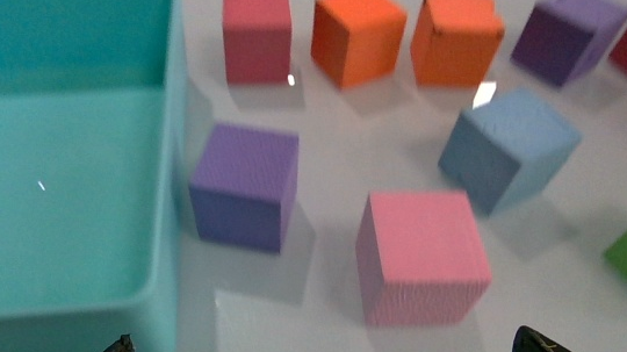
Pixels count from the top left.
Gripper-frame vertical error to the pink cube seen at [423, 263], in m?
down: 0.069 m
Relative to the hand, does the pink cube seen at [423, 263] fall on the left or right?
right
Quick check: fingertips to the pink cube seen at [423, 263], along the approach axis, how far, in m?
about 0.132 m
